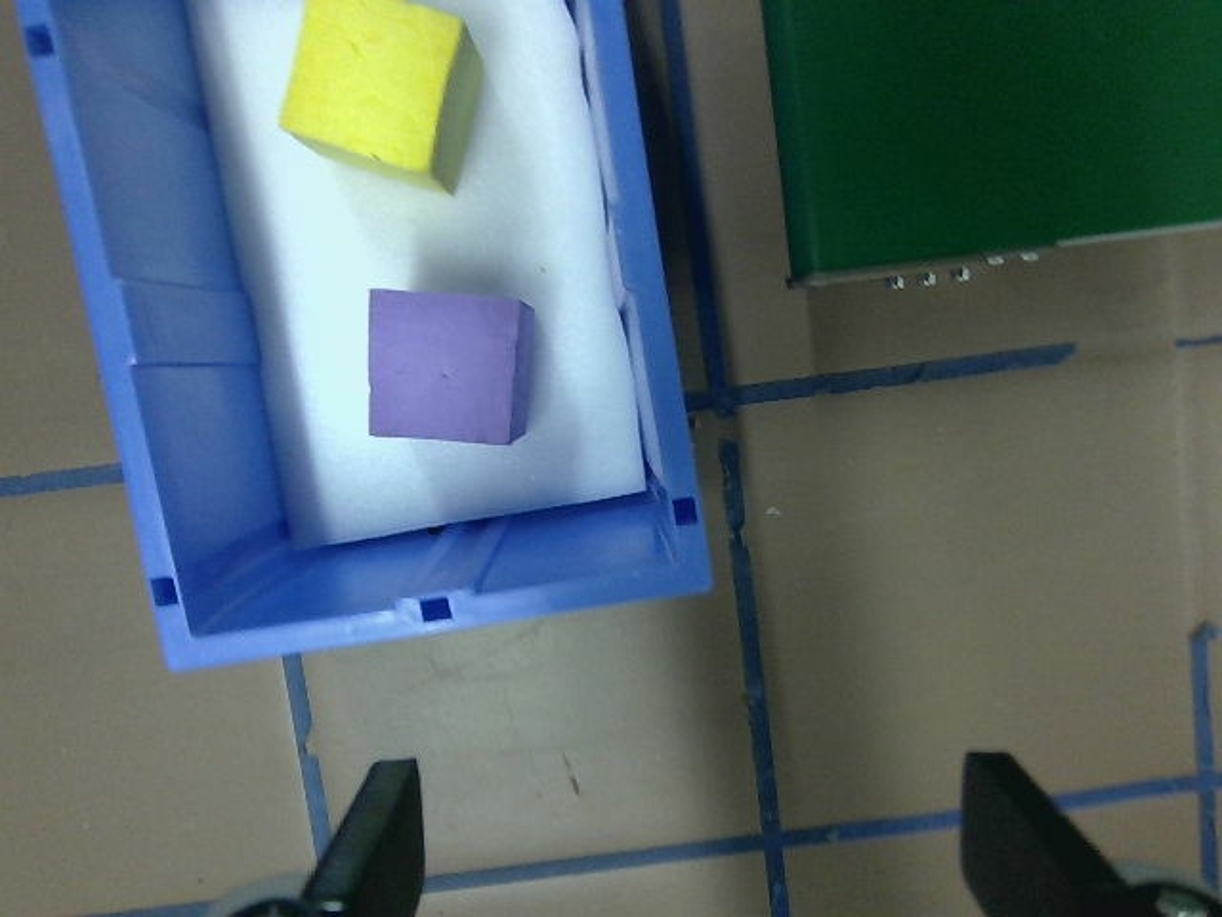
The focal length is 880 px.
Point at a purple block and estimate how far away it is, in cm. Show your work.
Pixel: (449, 363)
Edges: (445, 440), (453, 293)
Size in pixels = sqrt((453 - 445)**2 + (440 - 293)**2) = 147 px
Physical size ~ 6.0 cm
Distance = focal length * physical size / size in pixels = 880 * 6.0 / 147 = 35.9 cm
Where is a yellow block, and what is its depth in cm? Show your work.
Pixel: (375, 90)
Edges: (292, 66), (475, 106)
Size in pixels = sqrt((475 - 292)**2 + (106 - 66)**2) = 187 px
Physical size ~ 7.7 cm
Distance = focal length * physical size / size in pixels = 880 * 7.7 / 187 = 36.2 cm
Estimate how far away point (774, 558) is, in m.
0.46
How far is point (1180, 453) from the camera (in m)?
0.46
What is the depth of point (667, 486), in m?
0.32
